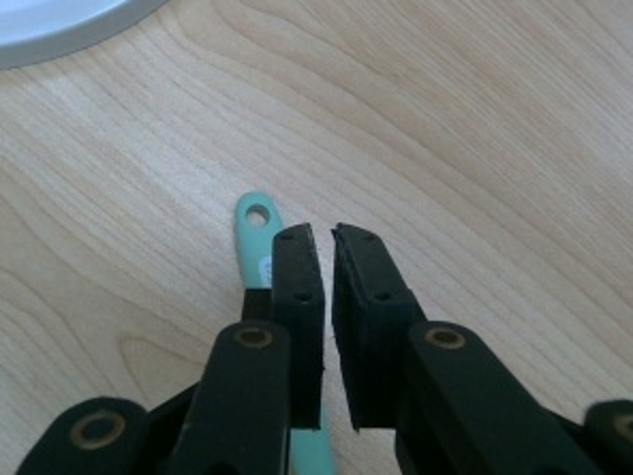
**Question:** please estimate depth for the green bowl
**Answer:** I can't tell, because I don't see any green bowl.

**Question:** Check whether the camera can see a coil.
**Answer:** No.

